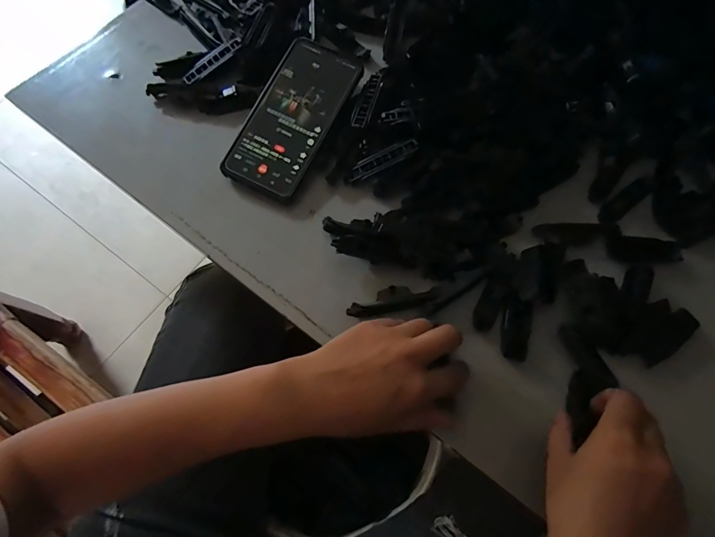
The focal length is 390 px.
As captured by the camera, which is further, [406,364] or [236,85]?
[236,85]

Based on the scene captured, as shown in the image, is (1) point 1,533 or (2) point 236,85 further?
(2) point 236,85

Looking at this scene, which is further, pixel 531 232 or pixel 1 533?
pixel 531 232

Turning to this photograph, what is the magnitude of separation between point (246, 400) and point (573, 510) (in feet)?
0.71

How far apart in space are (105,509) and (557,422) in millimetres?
415

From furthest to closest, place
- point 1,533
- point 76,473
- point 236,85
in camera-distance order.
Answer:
point 236,85 > point 76,473 > point 1,533

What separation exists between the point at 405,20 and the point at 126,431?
0.49 m

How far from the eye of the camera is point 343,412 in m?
0.26

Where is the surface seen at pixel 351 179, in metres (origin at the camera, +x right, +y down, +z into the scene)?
(-0.006, -0.089, 0.388)

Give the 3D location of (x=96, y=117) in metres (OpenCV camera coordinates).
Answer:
(-0.282, -0.162, 0.422)

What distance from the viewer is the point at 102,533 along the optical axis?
36.5cm

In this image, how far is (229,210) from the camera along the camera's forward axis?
1.247ft

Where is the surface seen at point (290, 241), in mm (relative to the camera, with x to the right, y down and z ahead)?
(-63, -25, 372)

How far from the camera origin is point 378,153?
0.39 meters

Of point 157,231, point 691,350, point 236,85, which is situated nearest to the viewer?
point 691,350

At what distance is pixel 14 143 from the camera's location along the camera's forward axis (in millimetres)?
1053

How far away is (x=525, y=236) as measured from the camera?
0.37 meters

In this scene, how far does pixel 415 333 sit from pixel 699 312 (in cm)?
27.3

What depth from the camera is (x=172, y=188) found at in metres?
0.39

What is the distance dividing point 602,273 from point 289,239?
292 millimetres

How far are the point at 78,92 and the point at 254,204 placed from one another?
255mm

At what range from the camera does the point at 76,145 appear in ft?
1.34

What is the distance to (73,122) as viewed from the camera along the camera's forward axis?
1.401 ft
